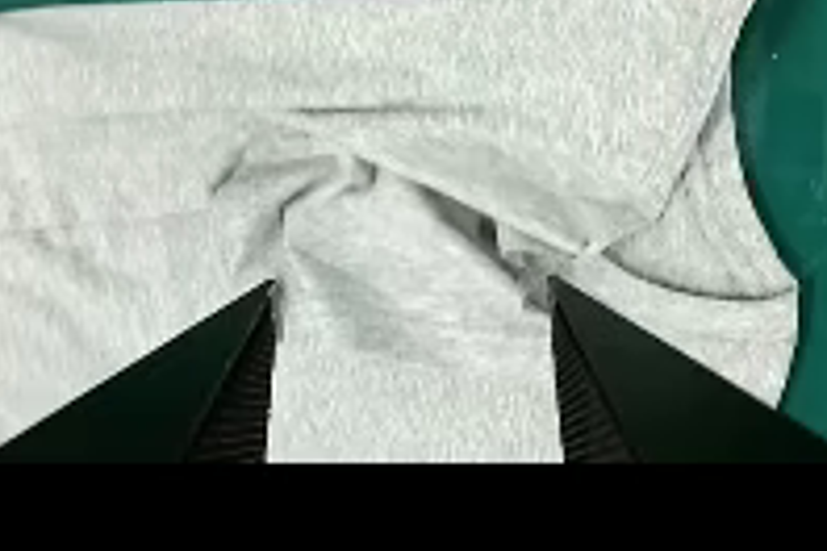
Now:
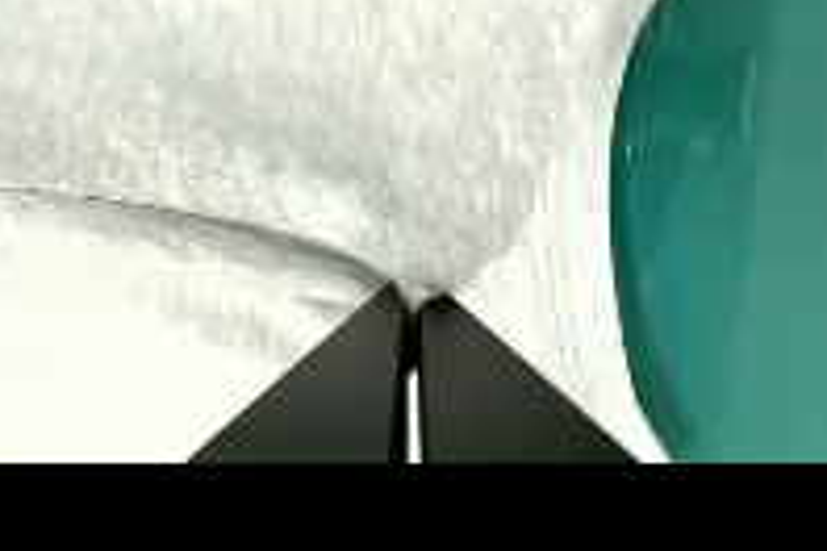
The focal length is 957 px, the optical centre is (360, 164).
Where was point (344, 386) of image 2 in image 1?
on the gripper
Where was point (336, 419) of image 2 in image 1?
on the gripper
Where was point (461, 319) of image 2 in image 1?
on the gripper
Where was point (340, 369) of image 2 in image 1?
on the gripper
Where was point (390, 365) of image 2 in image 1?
on the gripper
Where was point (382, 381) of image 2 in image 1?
on the gripper
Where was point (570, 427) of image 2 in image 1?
on the gripper
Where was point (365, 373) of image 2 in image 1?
on the gripper
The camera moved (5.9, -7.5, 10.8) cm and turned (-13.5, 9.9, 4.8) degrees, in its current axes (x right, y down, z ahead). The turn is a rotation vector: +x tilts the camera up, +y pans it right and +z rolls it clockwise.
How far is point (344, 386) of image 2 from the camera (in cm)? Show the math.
Match in image 1: it moves with the camera, so can't triangulate
Estimated depth ≈ 12.2 cm
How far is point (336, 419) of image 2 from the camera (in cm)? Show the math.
Match in image 1: it moves with the camera, so can't triangulate
Estimated depth ≈ 11.3 cm
